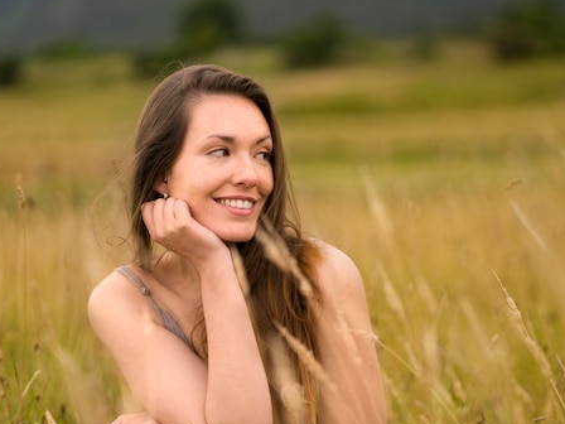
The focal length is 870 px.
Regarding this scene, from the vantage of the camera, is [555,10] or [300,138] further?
[555,10]

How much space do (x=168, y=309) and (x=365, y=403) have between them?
27.8 inches

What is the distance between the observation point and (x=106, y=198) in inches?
139

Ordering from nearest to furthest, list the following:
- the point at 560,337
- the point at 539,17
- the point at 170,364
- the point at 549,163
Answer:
the point at 170,364 → the point at 560,337 → the point at 549,163 → the point at 539,17

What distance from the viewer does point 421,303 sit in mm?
3916

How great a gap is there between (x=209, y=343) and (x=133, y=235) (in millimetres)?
701

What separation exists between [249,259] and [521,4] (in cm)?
6898

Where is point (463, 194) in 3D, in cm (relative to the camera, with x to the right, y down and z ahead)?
(199, -19, 958)

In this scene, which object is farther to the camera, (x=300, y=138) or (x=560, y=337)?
(x=300, y=138)

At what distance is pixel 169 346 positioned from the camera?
2379mm

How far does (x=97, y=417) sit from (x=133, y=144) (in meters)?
0.90

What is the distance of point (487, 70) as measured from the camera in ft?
199

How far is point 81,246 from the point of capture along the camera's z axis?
477cm

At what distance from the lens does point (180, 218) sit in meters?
2.37

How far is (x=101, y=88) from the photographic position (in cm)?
6147

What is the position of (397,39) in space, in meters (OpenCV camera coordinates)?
(9.95, -14.85, 75.33)

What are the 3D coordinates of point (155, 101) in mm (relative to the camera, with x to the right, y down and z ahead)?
(-396, -344, 2696)

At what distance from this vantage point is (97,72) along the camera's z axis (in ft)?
212

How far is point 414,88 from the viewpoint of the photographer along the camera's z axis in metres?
57.0

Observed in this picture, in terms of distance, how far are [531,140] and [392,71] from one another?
39920 millimetres

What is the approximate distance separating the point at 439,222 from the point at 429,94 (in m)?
49.3

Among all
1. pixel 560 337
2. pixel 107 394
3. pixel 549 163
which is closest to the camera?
pixel 107 394

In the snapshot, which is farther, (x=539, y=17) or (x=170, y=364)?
(x=539, y=17)
